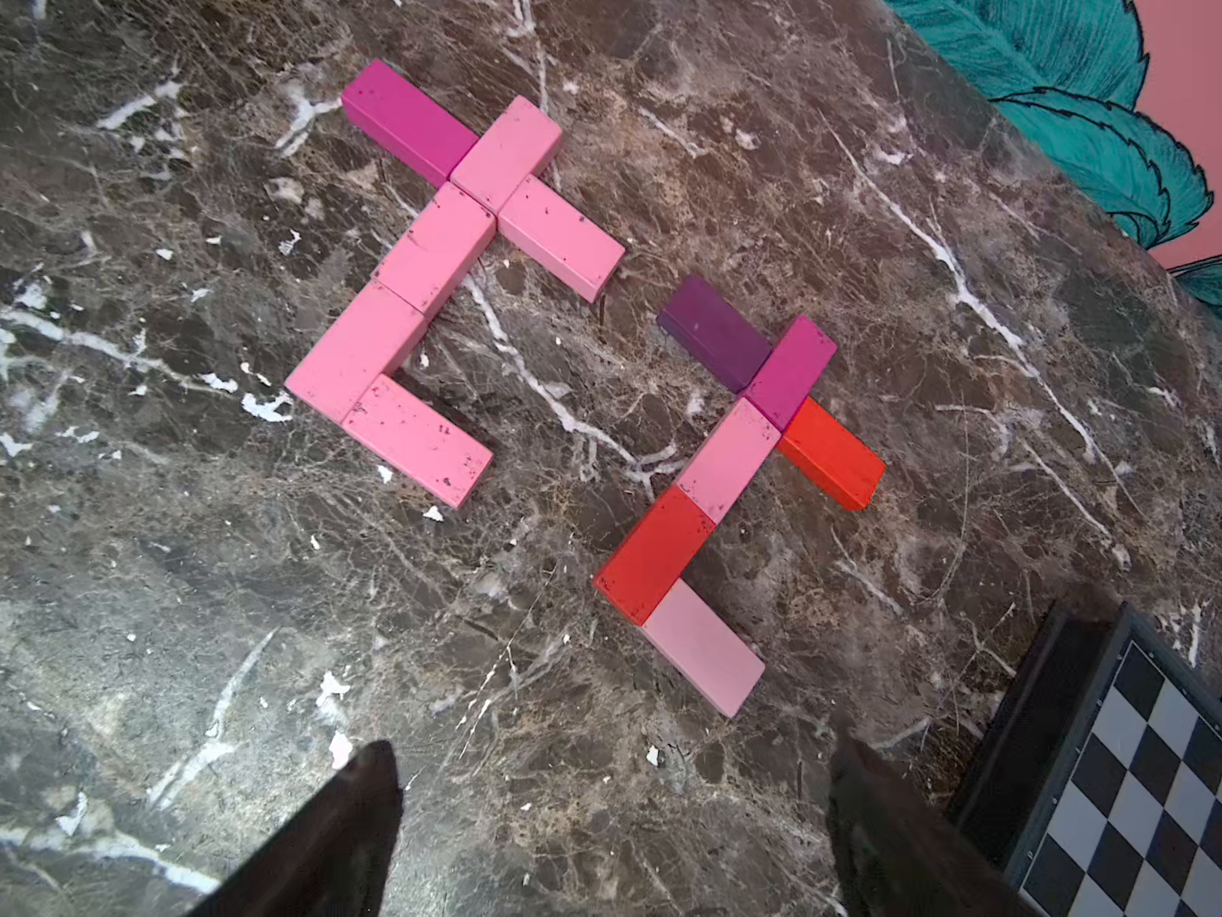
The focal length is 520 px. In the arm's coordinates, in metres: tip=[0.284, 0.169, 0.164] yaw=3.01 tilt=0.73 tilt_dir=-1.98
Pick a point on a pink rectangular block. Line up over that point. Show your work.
Pink rectangular block: at (686, 628)
Where the gripper would land: (536, 664)
Error right in the image ≈ 0.069 m
Error up in the image ≈ 0.015 m
Image right, in the arm's axes = (cos(yaw), sin(yaw)) = (cos(3.01), sin(3.01)) = (-0.991, 0.131)
Image up, in the arm's axes = (-sin(yaw), cos(yaw)) = (-0.131, -0.991)
Move = error right × image right + error up × image up = 0.069 × (-0.991, 0.131) + 0.015 × (-0.131, -0.991) = (-0.070, -0.006) m
New position = tip + move = (0.284, 0.169) + (-0.070, -0.006) = (0.214, 0.163) m
Distance to move = √((-0.070)² + (-0.006)²) = 0.070 m
Lined up to begin with (within 0.02 m)? 0.070 ≥ 0.02, so no
